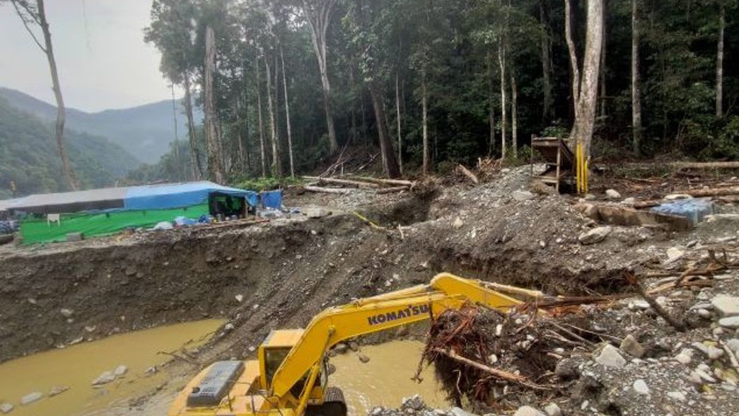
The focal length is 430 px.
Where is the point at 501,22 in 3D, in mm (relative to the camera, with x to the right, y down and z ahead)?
(4858, -6861, 16098)

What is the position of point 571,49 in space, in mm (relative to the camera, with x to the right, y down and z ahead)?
(6025, -4769, 13185)

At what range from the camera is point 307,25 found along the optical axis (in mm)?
30616

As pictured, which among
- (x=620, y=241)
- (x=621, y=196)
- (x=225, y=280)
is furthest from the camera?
(x=225, y=280)

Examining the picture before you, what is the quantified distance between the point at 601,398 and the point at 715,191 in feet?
21.5

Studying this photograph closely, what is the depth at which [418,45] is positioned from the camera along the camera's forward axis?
18.7 metres

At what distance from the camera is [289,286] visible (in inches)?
418

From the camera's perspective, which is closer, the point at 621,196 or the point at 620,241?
the point at 620,241

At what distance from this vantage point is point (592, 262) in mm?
7401

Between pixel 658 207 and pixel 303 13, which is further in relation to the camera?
pixel 303 13

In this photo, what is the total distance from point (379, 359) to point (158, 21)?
3226 centimetres

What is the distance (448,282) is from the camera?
18.0ft

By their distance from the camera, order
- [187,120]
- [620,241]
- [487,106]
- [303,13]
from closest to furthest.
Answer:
[620,241] → [487,106] → [303,13] → [187,120]

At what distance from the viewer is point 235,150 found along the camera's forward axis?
43.0 meters

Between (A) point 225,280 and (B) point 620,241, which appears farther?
(A) point 225,280

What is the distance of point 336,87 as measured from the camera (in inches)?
1252

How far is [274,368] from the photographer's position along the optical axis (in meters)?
4.97

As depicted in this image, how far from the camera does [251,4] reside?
28022 millimetres

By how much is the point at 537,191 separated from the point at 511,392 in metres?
6.71

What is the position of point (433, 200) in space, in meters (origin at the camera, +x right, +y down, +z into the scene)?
(2.22, -0.27, 15.20)

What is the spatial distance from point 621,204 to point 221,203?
11.7 metres

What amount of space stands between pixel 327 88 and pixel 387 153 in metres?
9.60

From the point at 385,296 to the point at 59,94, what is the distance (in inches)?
877
